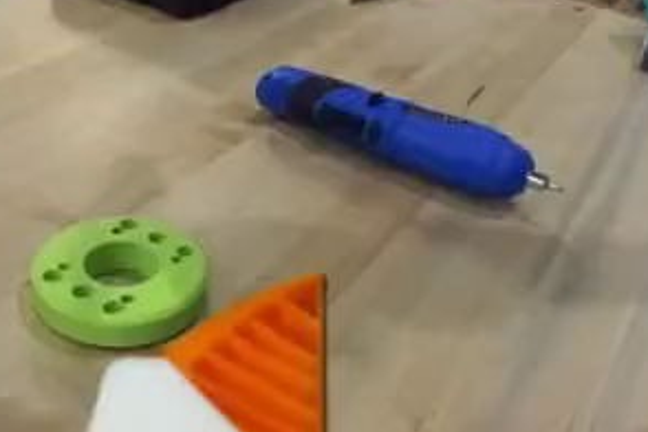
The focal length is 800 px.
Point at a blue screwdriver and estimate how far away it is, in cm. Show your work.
Pixel: (450, 150)
Endpoints: (256, 86), (560, 187)
Size in the image = √((560 - 256)² + (187 - 86)²) = 320 px
Actual size ≈ 22.9 cm
Depth = focal length × actual size / size in the image = 800 × 22.9 / 320 = 57.2 cm
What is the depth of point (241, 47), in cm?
69.3
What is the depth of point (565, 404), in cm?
40.1
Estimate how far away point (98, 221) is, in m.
0.43
